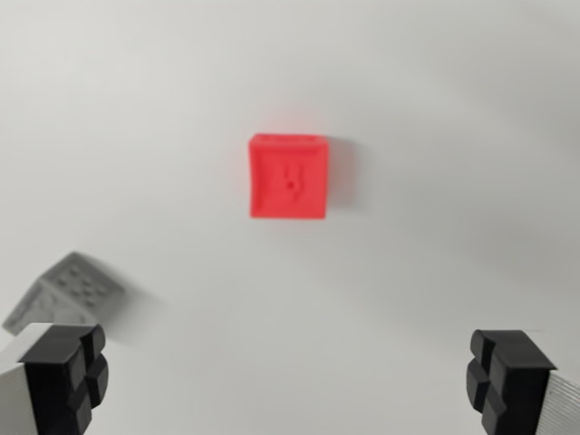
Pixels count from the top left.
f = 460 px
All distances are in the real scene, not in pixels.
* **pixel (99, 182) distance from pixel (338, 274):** 21 cm
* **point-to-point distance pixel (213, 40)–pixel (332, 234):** 17 cm
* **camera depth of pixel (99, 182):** 36 cm
